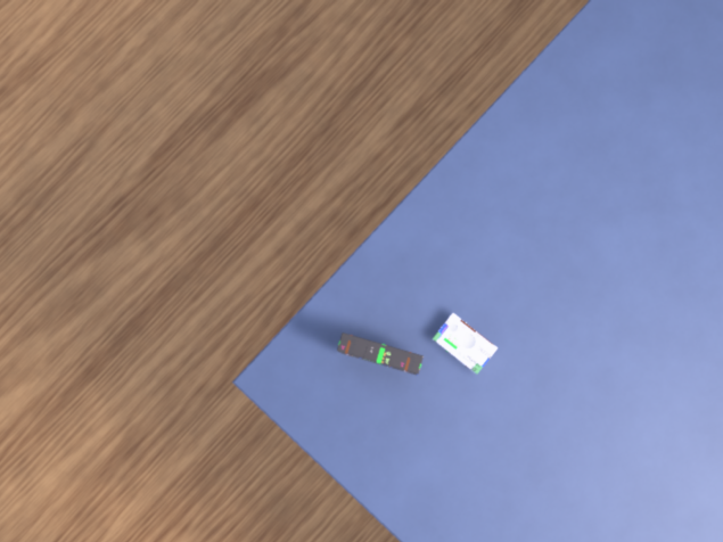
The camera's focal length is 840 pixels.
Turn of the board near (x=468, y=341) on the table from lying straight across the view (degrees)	39 degrees
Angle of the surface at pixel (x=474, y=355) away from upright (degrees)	90 degrees
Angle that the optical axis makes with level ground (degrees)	81 degrees
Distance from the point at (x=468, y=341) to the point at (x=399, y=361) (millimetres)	94 millimetres
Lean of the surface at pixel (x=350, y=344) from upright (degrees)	90 degrees
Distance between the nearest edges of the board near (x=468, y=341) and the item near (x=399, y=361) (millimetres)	23 millimetres
